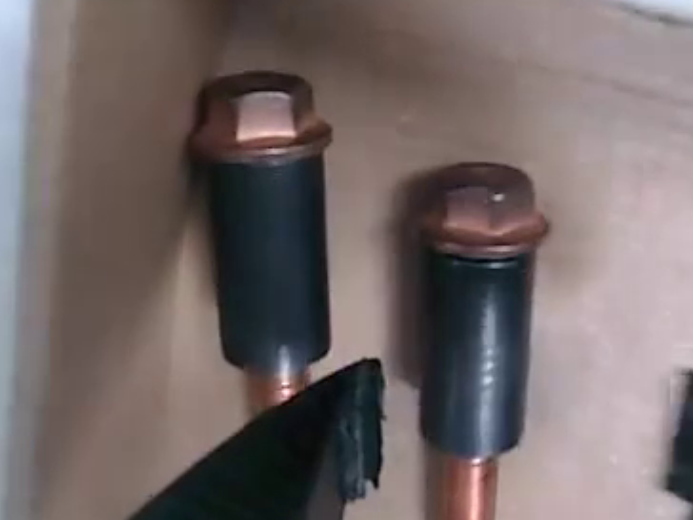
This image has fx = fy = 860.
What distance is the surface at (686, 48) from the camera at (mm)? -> Roughly 128 mm.
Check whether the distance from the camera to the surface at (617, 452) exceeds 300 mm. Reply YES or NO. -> NO
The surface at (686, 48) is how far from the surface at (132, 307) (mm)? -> Around 94 mm, point to point.
